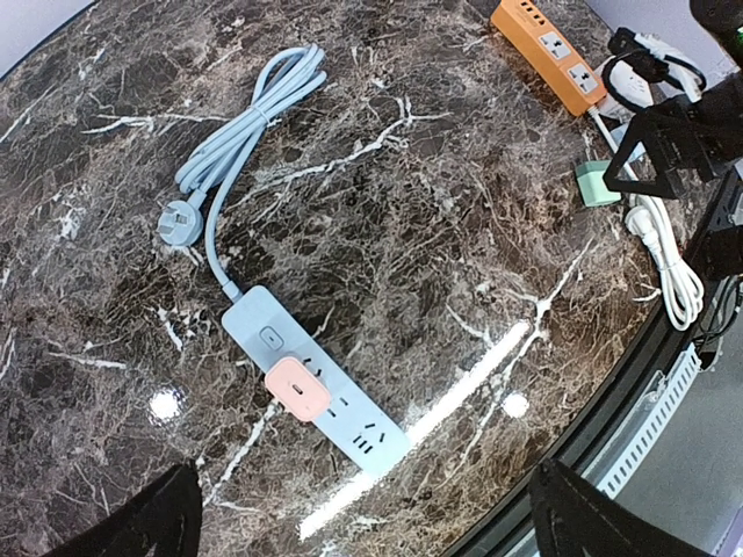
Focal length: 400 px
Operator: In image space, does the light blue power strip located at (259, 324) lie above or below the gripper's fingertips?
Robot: Above.
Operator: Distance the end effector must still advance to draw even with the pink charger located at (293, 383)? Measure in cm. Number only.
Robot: 13.4
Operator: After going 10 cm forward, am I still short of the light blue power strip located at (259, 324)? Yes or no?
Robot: Yes.
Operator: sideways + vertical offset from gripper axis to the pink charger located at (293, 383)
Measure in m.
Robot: left by 0.047, then down by 0.073
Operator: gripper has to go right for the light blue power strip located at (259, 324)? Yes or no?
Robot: No.
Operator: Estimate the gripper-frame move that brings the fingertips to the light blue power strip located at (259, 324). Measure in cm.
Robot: left by 7.9, then down by 6.0, then forward by 18.6
